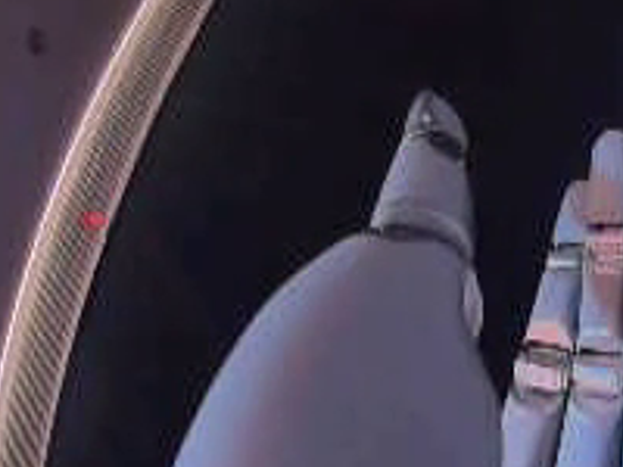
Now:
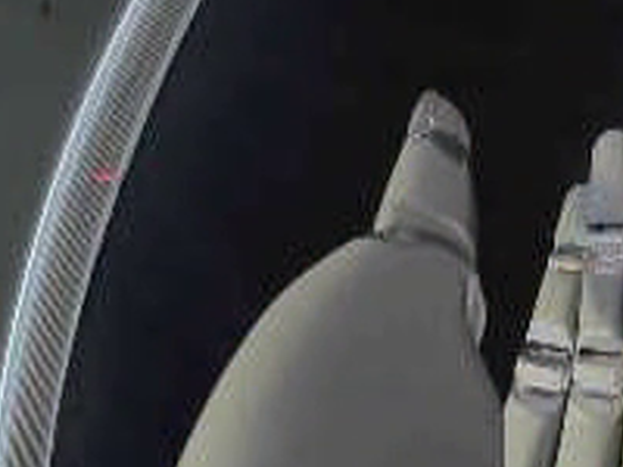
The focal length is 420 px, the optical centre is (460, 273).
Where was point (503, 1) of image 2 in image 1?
[497, 40]
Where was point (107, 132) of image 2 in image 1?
[98, 170]
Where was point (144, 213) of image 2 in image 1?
[134, 255]
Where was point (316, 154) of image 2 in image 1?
[305, 200]
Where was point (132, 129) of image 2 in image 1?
[123, 168]
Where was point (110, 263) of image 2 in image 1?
[100, 305]
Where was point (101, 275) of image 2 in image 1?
[90, 317]
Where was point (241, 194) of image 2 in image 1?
[229, 241]
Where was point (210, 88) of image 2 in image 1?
[200, 129]
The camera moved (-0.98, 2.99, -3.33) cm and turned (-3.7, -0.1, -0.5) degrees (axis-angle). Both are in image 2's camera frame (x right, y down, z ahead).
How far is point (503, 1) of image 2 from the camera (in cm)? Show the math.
Match in image 1: (497, 40)
Lens distortion: too large to triangulate
Estimated depth ~ 87.8 cm
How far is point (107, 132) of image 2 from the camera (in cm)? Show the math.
Match in image 1: (98, 170)
Lens distortion: too large to triangulate
Estimated depth ~ 116.9 cm
